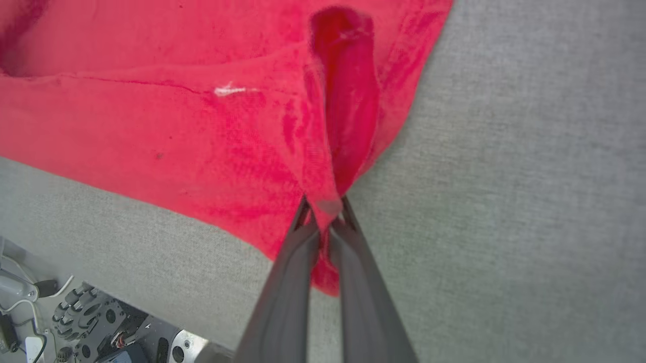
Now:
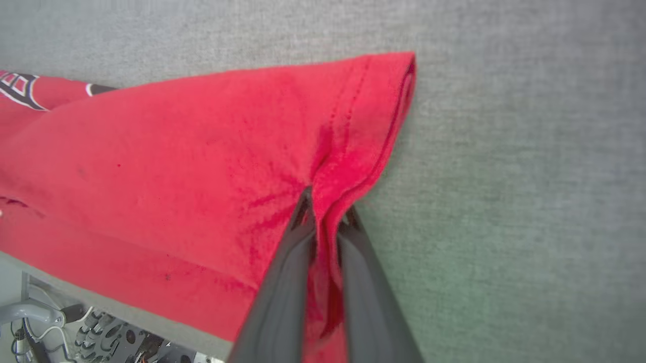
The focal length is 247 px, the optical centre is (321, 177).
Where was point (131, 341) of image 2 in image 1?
[111, 320]
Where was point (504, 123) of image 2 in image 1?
[477, 171]
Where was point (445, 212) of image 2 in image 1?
[424, 234]
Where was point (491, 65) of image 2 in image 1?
[472, 124]
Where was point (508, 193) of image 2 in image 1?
[474, 225]
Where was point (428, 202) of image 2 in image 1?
[412, 225]
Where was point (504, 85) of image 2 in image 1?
[480, 141]
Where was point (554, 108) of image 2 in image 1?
[515, 164]
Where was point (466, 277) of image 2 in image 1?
[435, 286]
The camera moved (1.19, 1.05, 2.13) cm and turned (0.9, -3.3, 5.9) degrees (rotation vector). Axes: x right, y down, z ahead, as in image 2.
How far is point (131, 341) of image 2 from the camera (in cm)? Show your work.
Match in image 1: (111, 320)
Lens distortion: too large to triangulate
Depth ≈ 40.0 cm
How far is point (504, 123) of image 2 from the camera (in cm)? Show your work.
Match in image 1: (477, 171)
Lens distortion: small
With the camera's turn undone = (477, 171) rotated by (-0.9, 3.3, -5.9) degrees = (496, 157)
Shift in y = 157 - 123 = 34 px
Pixels from centre = 157 - 177 = -20 px
Depth = (focal length * move down - pixels from centre * move ahead) / shift = (247 * 1.05 - (-20) * 2.13) / 34 = (259.35 - (-42.6)) / 34 = 301.95 / 34 = 8.9 cm
